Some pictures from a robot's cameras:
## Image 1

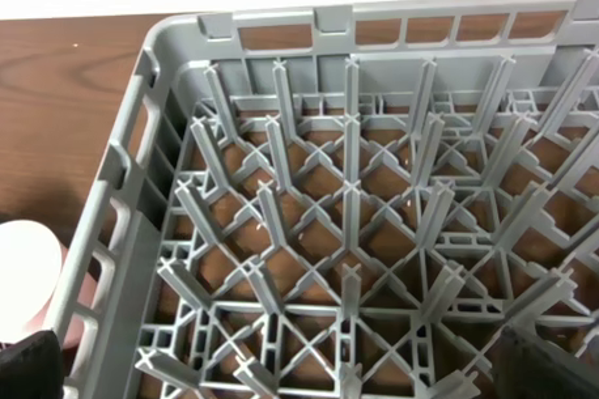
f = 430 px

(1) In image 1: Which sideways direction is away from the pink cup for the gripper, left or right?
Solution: right
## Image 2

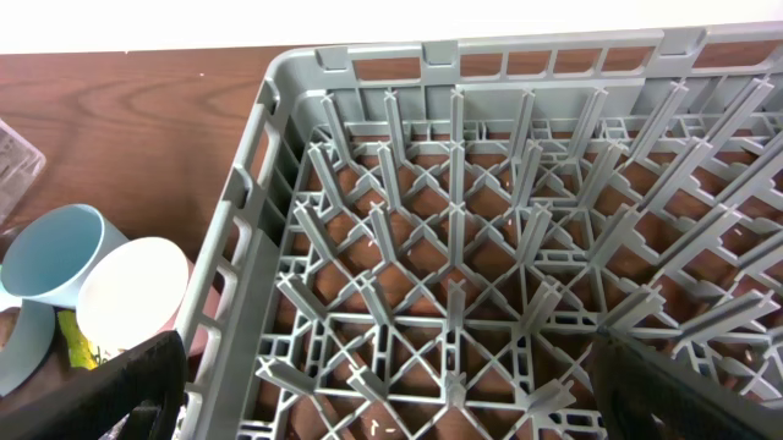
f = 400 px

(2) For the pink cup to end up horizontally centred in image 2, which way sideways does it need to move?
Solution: right
